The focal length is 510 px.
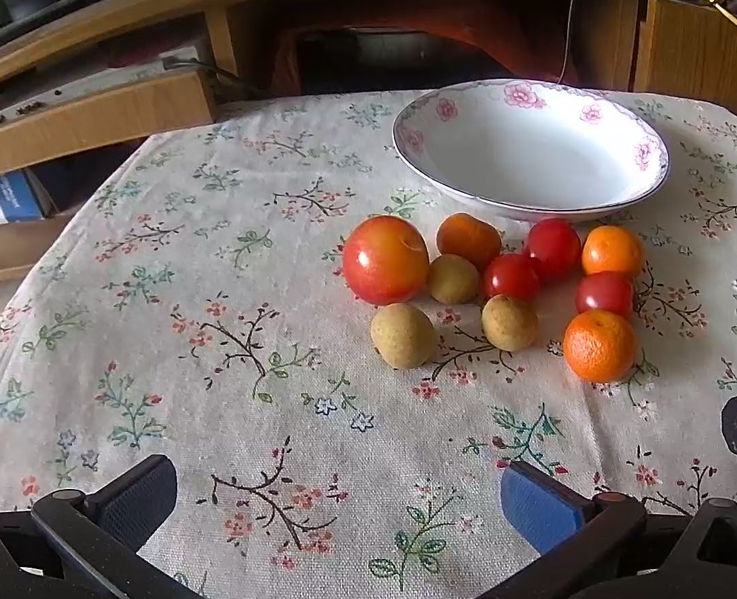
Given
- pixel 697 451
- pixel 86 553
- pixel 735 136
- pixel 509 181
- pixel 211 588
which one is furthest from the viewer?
pixel 735 136

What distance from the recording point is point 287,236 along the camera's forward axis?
1.001ft

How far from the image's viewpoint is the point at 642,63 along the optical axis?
41.3 centimetres

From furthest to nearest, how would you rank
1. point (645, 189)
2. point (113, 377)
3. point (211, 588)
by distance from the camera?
point (645, 189) > point (113, 377) > point (211, 588)

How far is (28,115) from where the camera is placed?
446 millimetres

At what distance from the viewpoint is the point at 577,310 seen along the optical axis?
0.238 meters

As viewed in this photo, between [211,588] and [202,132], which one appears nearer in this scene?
[211,588]

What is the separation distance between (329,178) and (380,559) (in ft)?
0.852

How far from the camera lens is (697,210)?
0.953 feet

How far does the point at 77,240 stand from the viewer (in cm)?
32.2

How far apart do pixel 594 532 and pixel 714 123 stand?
1.490 feet

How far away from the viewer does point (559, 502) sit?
10.1 centimetres

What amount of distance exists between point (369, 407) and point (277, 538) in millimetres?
70

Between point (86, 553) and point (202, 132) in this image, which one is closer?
point (86, 553)

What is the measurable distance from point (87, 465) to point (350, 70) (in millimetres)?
476

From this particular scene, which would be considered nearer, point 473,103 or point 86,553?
point 86,553

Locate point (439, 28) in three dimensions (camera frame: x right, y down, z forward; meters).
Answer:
(0.074, -0.276, 0.461)

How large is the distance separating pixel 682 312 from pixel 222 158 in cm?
34.6

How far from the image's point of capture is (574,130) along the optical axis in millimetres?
352

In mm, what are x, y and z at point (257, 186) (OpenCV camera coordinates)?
(-78, -82, 351)

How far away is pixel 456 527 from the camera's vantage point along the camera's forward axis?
0.173 metres

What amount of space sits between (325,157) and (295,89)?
173mm

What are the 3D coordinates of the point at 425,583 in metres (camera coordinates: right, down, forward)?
(0.021, 0.099, 0.158)
